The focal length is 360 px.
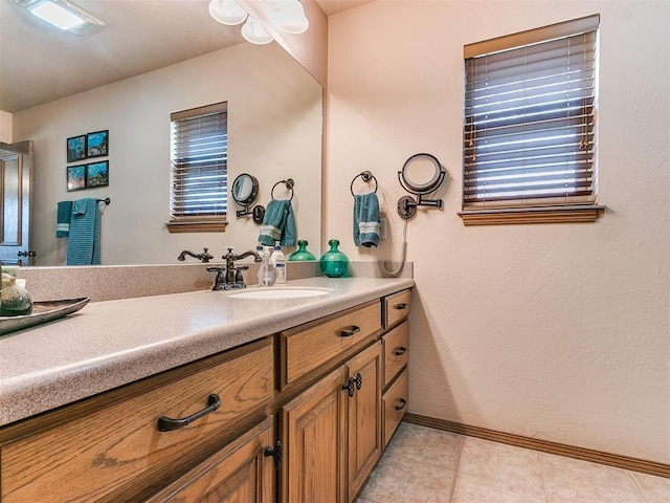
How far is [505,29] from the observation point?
1.79 metres

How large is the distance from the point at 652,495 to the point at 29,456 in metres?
2.02

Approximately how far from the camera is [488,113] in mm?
1850

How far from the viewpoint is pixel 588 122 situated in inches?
65.4

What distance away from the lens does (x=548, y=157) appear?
1726mm

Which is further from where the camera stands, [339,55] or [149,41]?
[339,55]

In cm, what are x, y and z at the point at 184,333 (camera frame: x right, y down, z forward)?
(-25, 14, 59)

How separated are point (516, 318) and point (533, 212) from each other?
0.52 meters

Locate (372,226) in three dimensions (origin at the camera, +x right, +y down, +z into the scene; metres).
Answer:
(0.20, -0.13, 1.93)

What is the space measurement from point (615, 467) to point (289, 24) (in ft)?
8.46

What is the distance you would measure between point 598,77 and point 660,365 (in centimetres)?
130

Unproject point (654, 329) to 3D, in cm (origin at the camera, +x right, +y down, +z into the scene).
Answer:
(138, 34, 153)

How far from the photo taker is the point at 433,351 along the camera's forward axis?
1.93m

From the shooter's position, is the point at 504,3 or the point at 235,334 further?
the point at 504,3

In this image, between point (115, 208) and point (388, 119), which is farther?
point (388, 119)

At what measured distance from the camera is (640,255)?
5.08 feet

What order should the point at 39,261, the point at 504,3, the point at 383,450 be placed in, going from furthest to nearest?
the point at 504,3
the point at 383,450
the point at 39,261

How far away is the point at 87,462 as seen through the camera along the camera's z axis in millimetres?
429

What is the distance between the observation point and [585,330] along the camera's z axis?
1.64 meters

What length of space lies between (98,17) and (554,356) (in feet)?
7.12

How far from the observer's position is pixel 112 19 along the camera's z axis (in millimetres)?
1010

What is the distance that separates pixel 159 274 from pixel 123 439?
776 millimetres

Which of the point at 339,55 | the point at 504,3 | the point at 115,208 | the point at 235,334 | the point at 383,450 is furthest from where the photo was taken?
the point at 339,55
